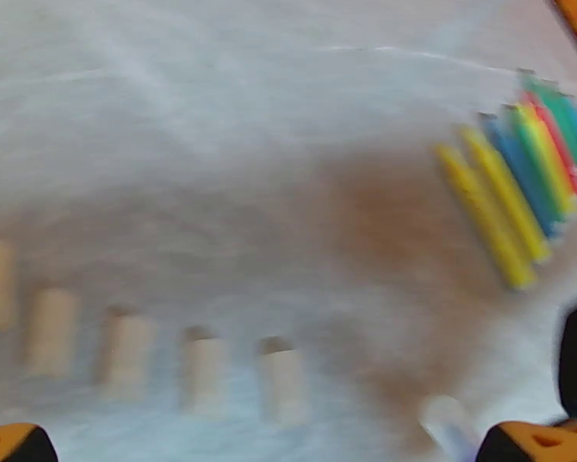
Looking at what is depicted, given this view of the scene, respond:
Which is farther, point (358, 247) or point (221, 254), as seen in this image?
point (358, 247)

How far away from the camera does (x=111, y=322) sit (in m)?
0.216

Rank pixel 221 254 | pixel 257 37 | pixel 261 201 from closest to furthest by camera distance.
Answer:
pixel 221 254, pixel 261 201, pixel 257 37

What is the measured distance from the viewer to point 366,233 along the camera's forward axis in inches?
11.93

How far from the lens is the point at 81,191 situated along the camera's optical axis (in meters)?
0.230

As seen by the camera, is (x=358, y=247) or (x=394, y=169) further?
(x=394, y=169)

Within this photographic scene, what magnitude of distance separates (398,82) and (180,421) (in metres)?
0.281

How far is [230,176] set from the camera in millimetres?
273

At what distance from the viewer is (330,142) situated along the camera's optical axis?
316 millimetres

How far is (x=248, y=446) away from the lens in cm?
22.4

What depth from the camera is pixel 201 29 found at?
302 mm

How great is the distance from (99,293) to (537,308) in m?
0.308

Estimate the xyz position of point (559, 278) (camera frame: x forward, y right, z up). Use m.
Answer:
(0.388, 0.226, -0.043)

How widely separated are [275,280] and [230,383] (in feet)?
0.190

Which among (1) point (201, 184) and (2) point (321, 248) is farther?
(2) point (321, 248)

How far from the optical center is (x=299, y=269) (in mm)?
272

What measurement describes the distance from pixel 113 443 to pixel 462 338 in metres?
0.216

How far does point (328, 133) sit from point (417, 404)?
17.0 centimetres

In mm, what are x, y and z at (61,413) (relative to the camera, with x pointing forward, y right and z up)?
(190, -92, -77)

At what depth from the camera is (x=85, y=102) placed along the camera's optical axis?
0.247 m

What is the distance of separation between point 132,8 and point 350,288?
0.681 ft

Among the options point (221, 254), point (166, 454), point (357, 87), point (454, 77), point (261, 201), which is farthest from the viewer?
point (454, 77)

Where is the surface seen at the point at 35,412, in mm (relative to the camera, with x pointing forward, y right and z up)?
(185, -102, -76)
